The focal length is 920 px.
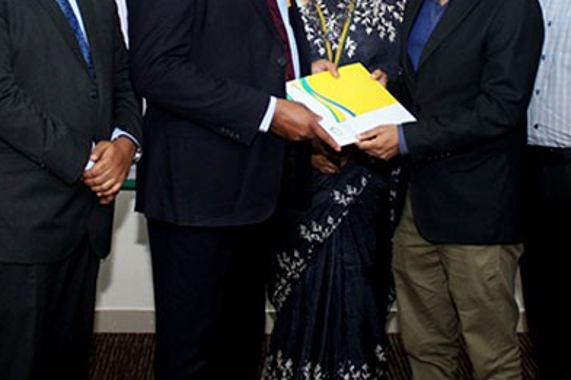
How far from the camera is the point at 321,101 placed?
2.64 meters

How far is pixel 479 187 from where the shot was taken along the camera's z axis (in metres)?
2.86

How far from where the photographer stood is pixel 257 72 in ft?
8.58

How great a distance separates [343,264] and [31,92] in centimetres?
116

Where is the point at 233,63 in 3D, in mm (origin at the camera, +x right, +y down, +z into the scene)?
(-146, -358, 2583)

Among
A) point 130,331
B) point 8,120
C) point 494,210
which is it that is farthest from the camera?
point 130,331

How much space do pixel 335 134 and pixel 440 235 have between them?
0.52 meters

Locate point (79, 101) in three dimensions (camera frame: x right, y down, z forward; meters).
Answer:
(-0.58, -0.25, 2.57)

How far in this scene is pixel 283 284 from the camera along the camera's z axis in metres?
3.11

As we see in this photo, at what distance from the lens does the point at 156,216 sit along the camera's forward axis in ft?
8.54

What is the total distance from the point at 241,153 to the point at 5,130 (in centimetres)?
64

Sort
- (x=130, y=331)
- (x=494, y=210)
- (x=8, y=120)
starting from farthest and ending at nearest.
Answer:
(x=130, y=331) > (x=494, y=210) > (x=8, y=120)

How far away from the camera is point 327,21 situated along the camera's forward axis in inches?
122

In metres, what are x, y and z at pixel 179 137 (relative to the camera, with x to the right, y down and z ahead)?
(-0.30, -0.15, 2.59)

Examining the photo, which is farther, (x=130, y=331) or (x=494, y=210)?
(x=130, y=331)

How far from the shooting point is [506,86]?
2765 millimetres

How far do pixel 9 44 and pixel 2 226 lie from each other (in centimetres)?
49

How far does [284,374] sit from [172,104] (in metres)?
1.11

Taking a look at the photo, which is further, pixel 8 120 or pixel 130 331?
pixel 130 331

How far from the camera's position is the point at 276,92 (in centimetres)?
264

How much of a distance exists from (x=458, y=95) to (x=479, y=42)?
0.17 meters

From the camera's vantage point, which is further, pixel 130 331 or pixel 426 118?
pixel 130 331

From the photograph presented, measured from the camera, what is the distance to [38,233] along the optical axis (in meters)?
2.53
